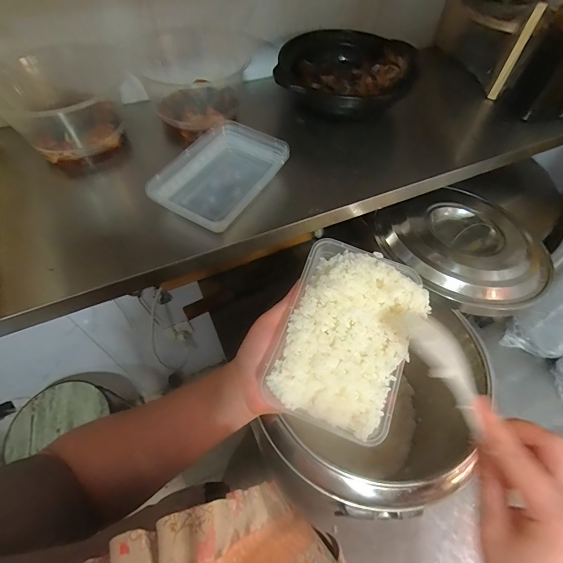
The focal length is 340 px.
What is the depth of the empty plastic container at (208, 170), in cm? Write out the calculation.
Endpoints: (257, 130), (179, 215)
Actual size ≈ 15.0 cm
Size in the image = √((257 - 179)² + (215 - 130)²) = 115 px
Depth = focal length · actual size / size in the image = 340 · 15.0 / 115 = 44.3 cm
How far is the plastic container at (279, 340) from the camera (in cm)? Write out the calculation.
Endpoints: (388, 259), (322, 429)
Actual size ≈ 16.2 cm
Size in the image = √((388 - 322)² + (429 - 259)²) = 182 px
Depth = focal length · actual size / size in the image = 340 · 16.2 / 182 = 30.3 cm
